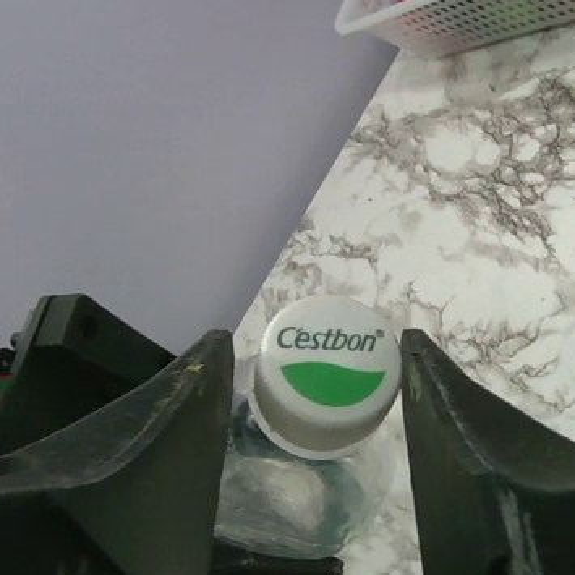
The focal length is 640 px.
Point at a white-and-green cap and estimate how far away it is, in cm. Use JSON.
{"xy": [327, 368], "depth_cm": 13.8}
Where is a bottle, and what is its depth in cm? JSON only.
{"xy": [295, 405], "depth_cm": 13.3}
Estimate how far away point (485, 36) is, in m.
0.597
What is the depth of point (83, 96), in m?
0.646
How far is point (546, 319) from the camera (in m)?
0.423
